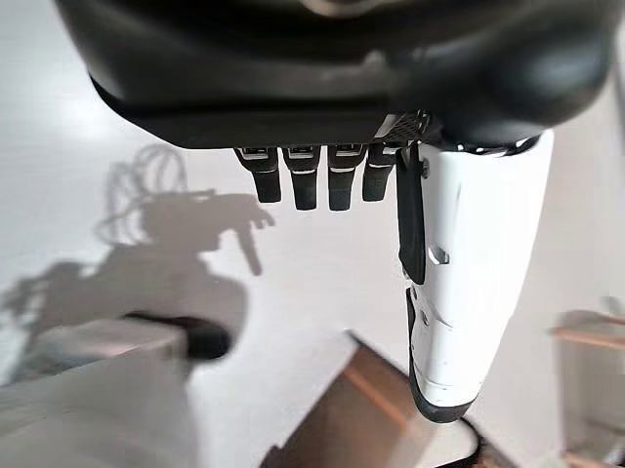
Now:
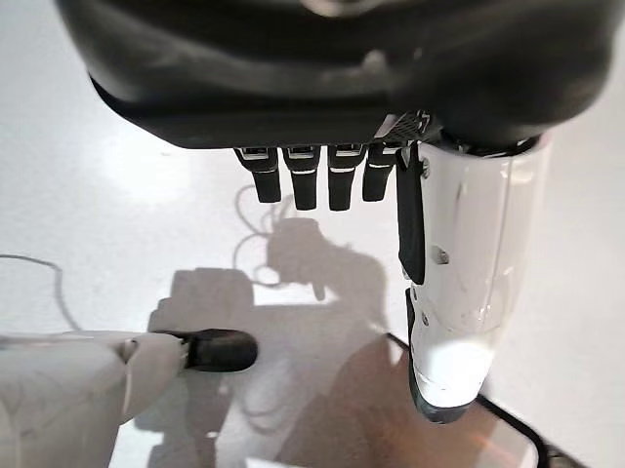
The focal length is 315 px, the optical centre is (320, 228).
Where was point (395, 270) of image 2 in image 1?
[380, 260]
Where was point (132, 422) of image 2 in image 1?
hidden
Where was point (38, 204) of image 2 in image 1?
[22, 162]
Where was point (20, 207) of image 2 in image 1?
out of view
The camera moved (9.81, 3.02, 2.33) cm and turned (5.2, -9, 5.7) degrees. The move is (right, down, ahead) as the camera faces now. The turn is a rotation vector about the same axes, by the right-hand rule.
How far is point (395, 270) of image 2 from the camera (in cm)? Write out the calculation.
In image 1: (380, 260)
Lens distortion: small
Without the rotation = (380, 260) rotated by (-5.2, 9, -5.7) degrees = (439, 282)
Disparity in x = 439 - 395 = 44 px
Pixels from centre = 439 - 320 = 119 px
Depth = (focal length * move right - pixels from centre * move ahead) / disparity = (315 * 9.81 - 119 * 2.33) / 44 = (3090.15 - 277.27) / 44 = 2812.88 / 44 = 63.9 cm
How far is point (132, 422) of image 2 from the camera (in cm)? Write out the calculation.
In image 1: hidden, so can't triangulate
Depth ≈ 50.9 cm
